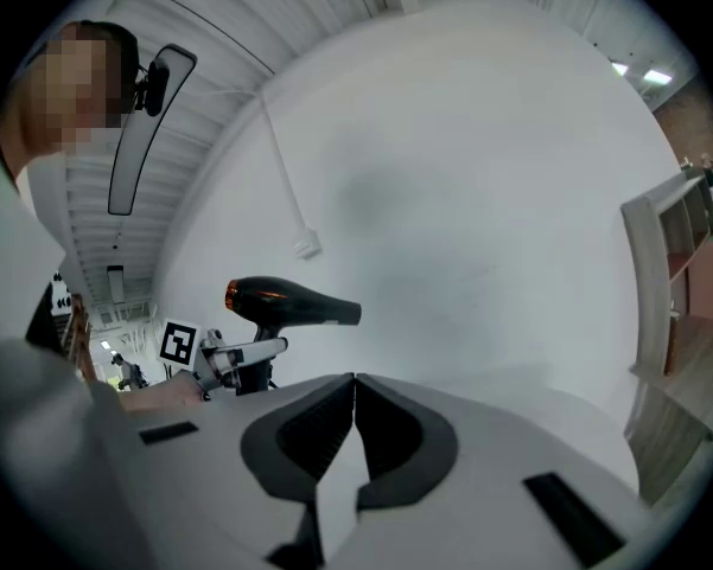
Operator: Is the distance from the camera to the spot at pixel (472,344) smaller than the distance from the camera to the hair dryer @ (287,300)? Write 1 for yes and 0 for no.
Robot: 0
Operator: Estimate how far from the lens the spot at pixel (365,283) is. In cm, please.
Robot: Its depth is about 58.4 cm.
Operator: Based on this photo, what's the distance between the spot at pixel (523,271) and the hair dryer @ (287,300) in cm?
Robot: roughly 60.6 cm
